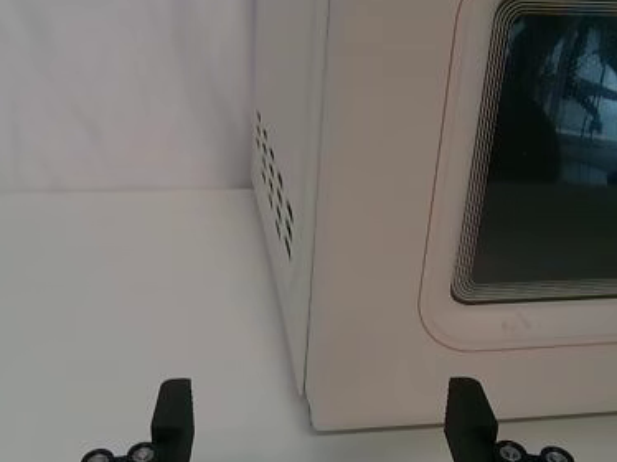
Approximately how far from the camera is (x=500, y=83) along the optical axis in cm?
23.0

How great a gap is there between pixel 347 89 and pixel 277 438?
169mm

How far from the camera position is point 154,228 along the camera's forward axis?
48.6cm

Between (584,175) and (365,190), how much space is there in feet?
0.292

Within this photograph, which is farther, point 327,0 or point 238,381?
point 238,381

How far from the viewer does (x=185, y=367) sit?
35.0 centimetres

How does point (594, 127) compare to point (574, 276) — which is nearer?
point (594, 127)

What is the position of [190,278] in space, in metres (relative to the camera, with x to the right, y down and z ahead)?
(-0.077, 0.030, 0.429)

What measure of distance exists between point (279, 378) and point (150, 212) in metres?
0.215

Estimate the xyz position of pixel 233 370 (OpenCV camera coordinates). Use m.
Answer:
(-0.040, 0.073, 0.351)

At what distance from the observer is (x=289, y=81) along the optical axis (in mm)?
311

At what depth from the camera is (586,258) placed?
27.4cm

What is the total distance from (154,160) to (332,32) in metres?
0.355

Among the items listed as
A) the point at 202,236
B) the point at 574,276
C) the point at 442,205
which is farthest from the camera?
the point at 202,236

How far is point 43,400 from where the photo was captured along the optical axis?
12.62 inches

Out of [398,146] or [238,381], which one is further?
[238,381]

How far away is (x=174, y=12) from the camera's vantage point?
486 mm

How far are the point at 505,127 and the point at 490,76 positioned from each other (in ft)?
0.072

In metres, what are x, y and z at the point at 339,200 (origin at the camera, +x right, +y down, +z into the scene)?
(0.011, -0.011, 0.239)

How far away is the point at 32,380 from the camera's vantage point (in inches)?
13.06

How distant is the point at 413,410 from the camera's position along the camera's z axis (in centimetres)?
29.2

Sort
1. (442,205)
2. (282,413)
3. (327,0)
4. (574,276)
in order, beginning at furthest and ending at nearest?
(282,413) → (574,276) → (442,205) → (327,0)

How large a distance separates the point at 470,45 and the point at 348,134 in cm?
5.1
